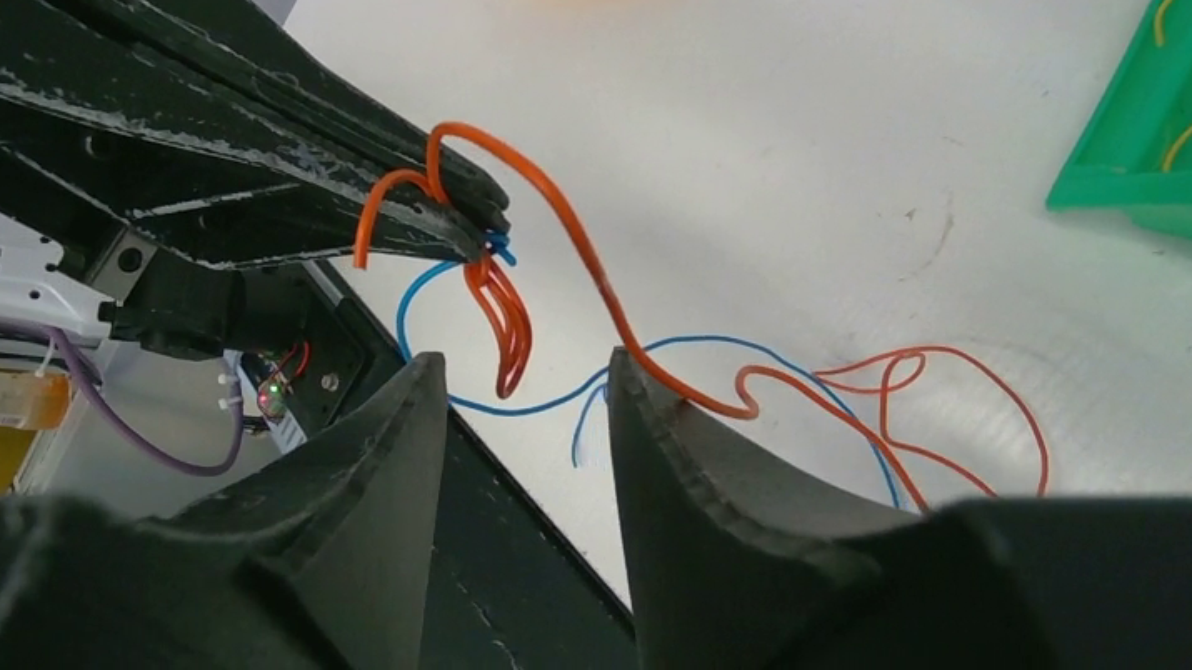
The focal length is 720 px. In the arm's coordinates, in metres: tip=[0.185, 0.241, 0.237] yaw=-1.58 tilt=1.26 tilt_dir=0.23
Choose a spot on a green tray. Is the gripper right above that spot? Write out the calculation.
Green tray: at (1172, 87)
Spot straight below the gripper: (835, 433)
Offset right in the image: about 0.134 m
Offset up in the image: about 0.102 m
Image right, in the arm's axes = (cos(yaw), sin(yaw)) = (cos(-1.58), sin(-1.58)) = (-0.009, -1.000)
Image up, in the arm's axes = (-sin(yaw), cos(yaw)) = (1.000, -0.009)
Move = offset right * image right + offset up * image up = 0.134 * (-0.009, -1.000) + 0.102 * (1.000, -0.009) = (0.101, -0.135) m
Goal = tip + move = (0.185, 0.241) + (0.101, -0.135) = (0.286, 0.106) m
Distance to move = sqrt(0.101^2 + (-0.135)^2) = 0.169 m
Lined up (within 0.02 m)? 0.169 >= 0.02, so no
